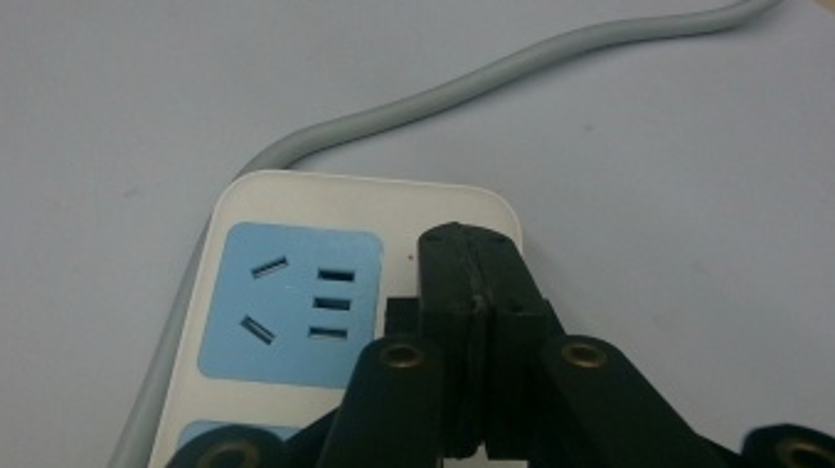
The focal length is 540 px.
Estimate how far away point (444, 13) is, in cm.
18.1
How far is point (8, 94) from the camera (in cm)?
16.1
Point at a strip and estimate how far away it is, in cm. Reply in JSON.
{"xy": [360, 205], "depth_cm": 11.8}
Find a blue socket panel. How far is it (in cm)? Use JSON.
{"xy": [294, 304], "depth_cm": 10.9}
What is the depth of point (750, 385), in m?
0.14
